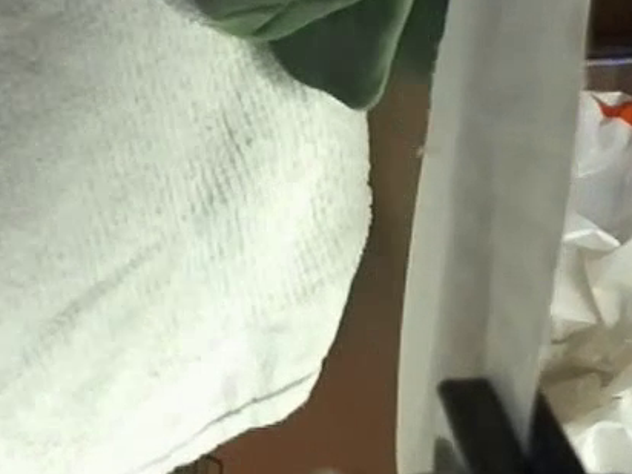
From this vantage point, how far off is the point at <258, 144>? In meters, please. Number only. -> 0.455
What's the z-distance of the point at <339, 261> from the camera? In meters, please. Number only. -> 0.502
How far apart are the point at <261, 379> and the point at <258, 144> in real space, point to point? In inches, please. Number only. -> 4.1
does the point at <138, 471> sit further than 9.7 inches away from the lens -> Yes
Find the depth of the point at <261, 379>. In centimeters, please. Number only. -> 49.0
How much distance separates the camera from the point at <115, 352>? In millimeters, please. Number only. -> 429
